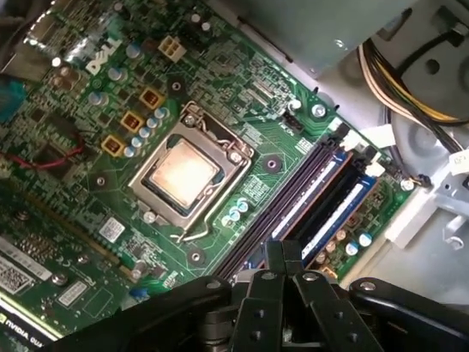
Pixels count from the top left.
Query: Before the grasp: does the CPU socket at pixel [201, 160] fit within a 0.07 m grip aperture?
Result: yes
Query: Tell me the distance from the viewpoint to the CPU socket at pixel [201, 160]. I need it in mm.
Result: around 204 mm
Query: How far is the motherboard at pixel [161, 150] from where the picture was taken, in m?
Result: around 0.204 m
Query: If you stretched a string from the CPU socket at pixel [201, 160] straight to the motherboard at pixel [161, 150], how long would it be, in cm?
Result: around 2.5 cm
